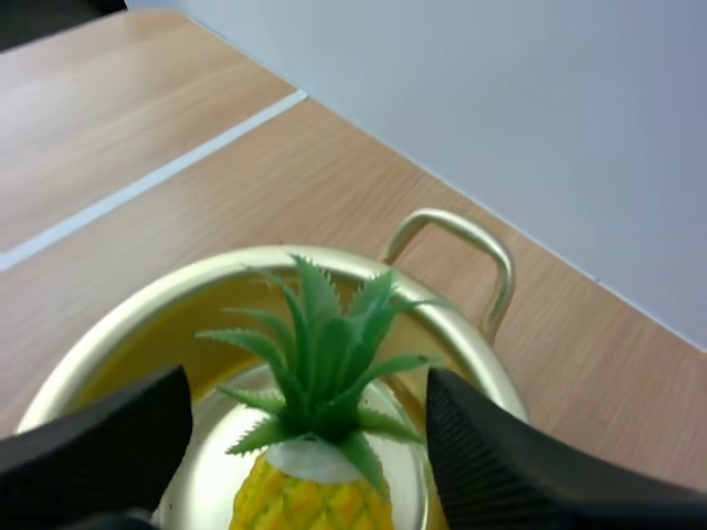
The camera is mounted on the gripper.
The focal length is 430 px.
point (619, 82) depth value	18.5 cm.
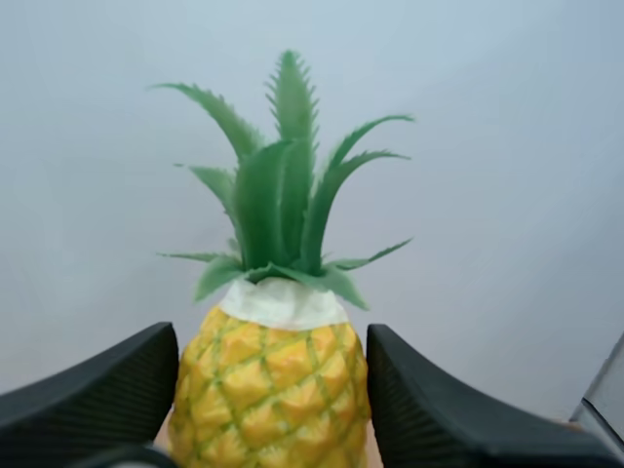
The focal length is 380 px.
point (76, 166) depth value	34.1 cm.
